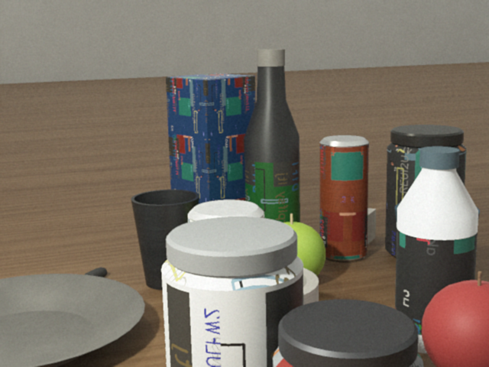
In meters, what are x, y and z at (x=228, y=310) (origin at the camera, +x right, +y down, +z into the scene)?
(-0.008, 0.068, 0.389)

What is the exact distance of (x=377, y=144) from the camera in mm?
1531

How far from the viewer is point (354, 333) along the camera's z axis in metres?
0.360

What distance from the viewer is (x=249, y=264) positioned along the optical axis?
38.9 centimetres

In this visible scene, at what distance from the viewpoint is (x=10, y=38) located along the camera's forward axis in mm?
3409

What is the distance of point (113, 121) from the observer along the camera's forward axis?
6.583 ft

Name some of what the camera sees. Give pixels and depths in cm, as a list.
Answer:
- jar [228,290]: 38.7 cm

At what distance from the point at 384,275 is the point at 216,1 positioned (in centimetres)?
311.7

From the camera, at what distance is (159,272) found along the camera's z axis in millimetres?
716

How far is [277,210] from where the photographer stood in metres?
0.771

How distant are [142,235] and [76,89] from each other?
246.8 cm

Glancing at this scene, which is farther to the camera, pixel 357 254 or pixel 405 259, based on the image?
pixel 357 254

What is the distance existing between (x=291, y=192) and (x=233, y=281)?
39.0 centimetres

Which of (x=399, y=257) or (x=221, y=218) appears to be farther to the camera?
(x=399, y=257)

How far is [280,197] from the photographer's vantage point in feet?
2.520

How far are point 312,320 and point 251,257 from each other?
0.152 feet

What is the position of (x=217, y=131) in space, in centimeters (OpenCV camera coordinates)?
(-2.9, -5.6, 77.9)

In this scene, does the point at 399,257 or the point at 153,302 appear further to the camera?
the point at 153,302
